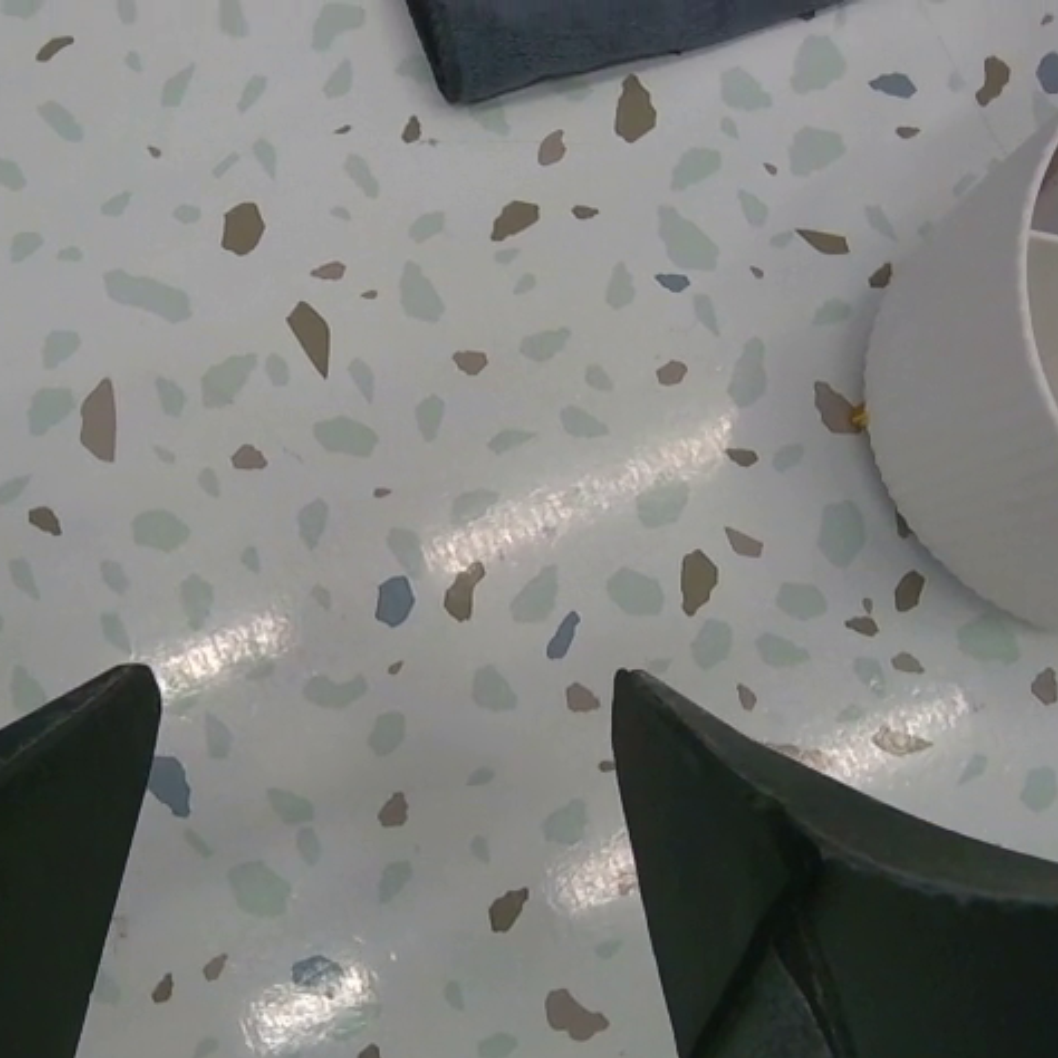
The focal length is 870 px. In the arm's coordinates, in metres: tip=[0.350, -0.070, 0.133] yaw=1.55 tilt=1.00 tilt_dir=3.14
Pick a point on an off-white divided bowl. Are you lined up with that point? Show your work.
Off-white divided bowl: at (998, 356)
Going straight down, the gripper lands at: (408, 686)
Error right in the image: about 0.137 m
Error up in the image: about 0.073 m
Image right, in the arm's axes = (cos(yaw), sin(yaw)) = (cos(1.55), sin(1.55)) = (0.021, 1.000)
Image up, in the arm's axes = (-sin(yaw), cos(yaw)) = (-1.000, 0.021)
Move = error right * image right + error up * image up = 0.137 * (0.021, 1.000) + 0.073 * (-1.000, 0.021) = (-0.070, 0.139) m
New position = tip + move = (0.350, -0.070) + (-0.070, 0.139) = (0.280, 0.069) m
Distance to move = sqrt((-0.070)^2 + 0.139^2) = 0.156 m
Lined up (within 0.02 m)? 0.156 >= 0.02, so no
